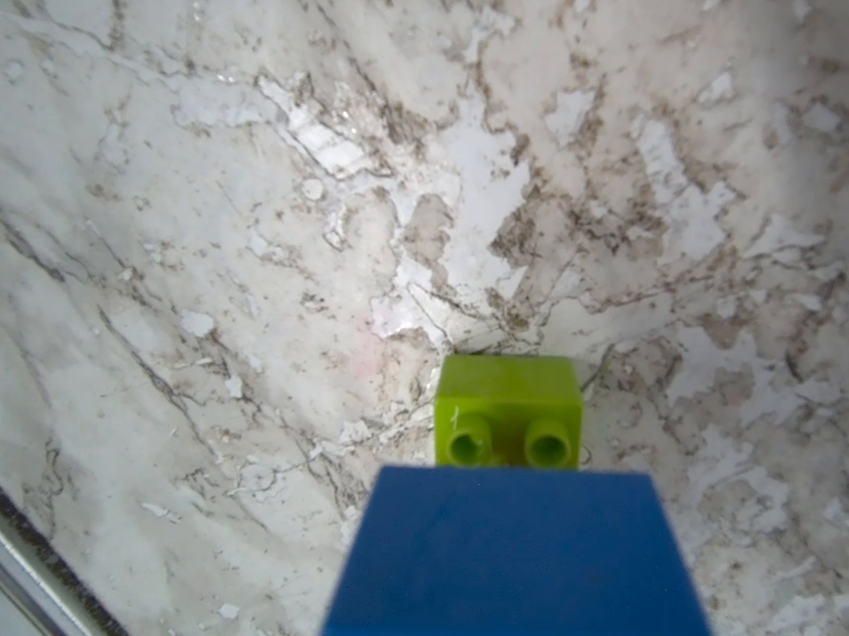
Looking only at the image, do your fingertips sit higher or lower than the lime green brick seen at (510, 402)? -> Lower
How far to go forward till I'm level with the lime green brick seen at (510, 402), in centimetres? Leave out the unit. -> 1.3
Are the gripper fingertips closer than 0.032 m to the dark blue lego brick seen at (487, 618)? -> No
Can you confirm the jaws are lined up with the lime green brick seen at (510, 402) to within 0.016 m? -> No
